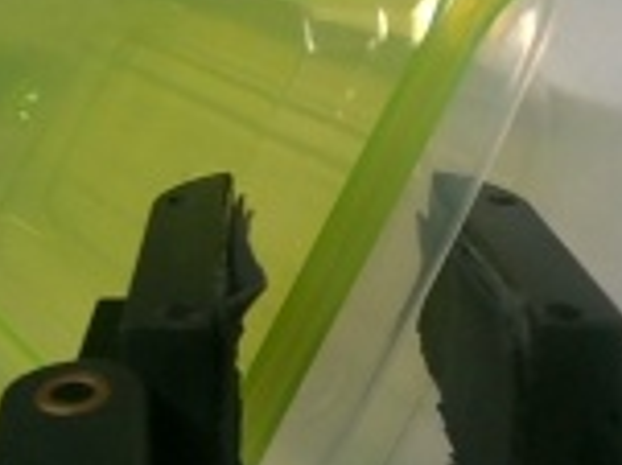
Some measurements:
Operator: For the surface at column 240, row 76 and the surface at column 603, row 434, which is farther from the camera?
Robot: the surface at column 240, row 76
Operator: What's farther from the viewpoint: the surface at column 47, row 438 or the surface at column 615, row 10?
Robot: the surface at column 615, row 10
Operator: Is distance camera to the surface at column 554, row 211 smaller than 4 inches? Answer yes or no.
Robot: no
Operator: Could you tell me how far apart the surface at column 533, row 351 and the surface at column 554, row 211 really are?
Robot: approx. 3.0 inches
